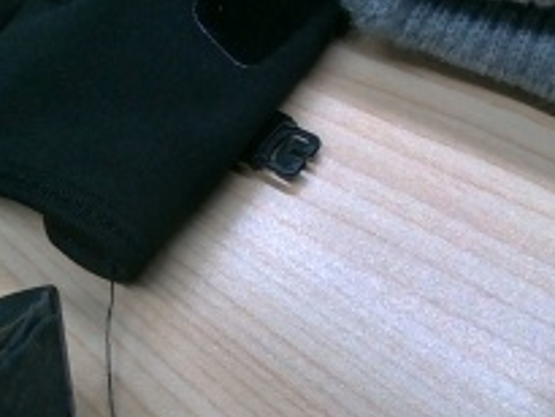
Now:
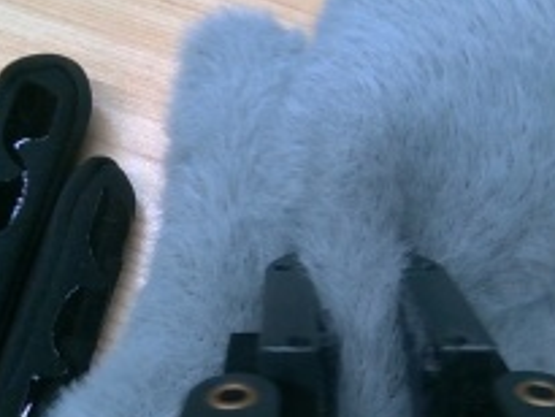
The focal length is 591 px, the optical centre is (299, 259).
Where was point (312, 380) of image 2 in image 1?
on the gripper
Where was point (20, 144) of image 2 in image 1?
out of view
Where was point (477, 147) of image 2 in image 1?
out of view
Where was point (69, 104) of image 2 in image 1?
out of view
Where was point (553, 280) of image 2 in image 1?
out of view
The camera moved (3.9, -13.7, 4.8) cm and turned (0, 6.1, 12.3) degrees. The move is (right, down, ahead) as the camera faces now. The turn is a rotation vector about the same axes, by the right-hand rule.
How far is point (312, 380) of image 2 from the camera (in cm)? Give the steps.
Match in image 1: it moves with the camera, so can't triangulate
Estimated depth: about 7.2 cm
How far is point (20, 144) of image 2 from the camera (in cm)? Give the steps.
Match in image 1: out of view, so can't triangulate
Estimated depth: about 12.7 cm
